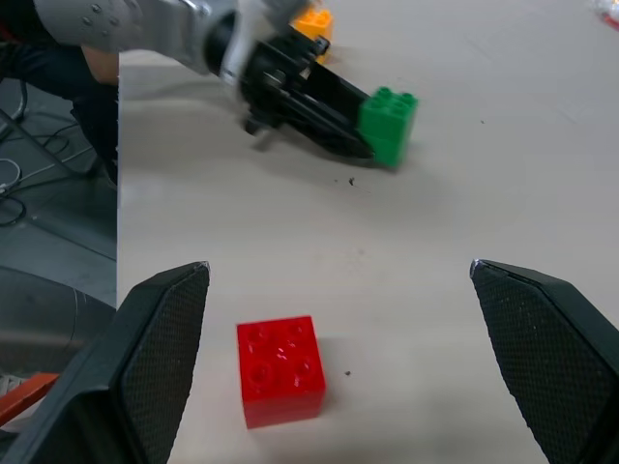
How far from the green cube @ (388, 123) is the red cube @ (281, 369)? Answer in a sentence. The green cube @ (388, 123) lies at a distance from the red cube @ (281, 369) of about 0.181 meters.
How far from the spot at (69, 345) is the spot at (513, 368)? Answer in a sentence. The spot at (69, 345) lies at a distance from the spot at (513, 368) of about 0.441 meters.
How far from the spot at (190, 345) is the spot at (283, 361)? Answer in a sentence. The spot at (190, 345) lies at a distance from the spot at (283, 361) of about 0.064 meters.
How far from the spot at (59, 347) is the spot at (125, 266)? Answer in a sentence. The spot at (59, 347) lies at a distance from the spot at (125, 266) of about 0.259 meters.
